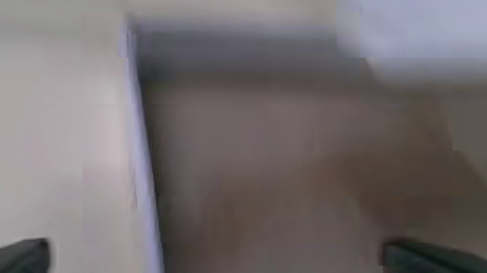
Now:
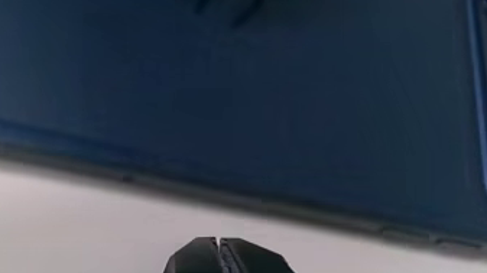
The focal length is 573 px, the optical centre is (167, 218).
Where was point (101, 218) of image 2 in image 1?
out of view
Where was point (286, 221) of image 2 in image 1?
out of view
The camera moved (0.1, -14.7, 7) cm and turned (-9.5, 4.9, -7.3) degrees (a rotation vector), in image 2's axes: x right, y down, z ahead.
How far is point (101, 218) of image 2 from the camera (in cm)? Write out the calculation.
In image 1: out of view, so can't triangulate
Depth ≈ 10.7 cm
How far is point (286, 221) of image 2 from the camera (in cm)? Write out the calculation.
In image 1: out of view, so can't triangulate
Depth ≈ 11.8 cm
